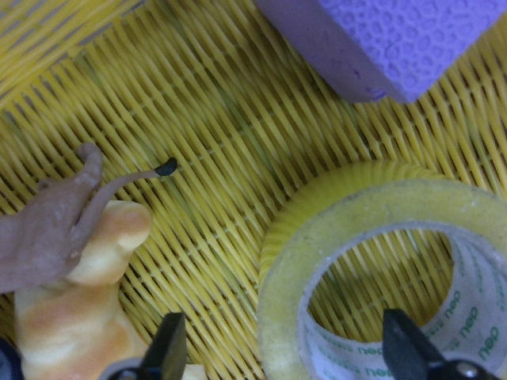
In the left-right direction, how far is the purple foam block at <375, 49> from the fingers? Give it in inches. Maybe 0.8 in to the right.
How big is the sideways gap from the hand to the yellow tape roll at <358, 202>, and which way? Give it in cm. Just about 2.2 cm to the right.
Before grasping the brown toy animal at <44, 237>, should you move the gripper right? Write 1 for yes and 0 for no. 0
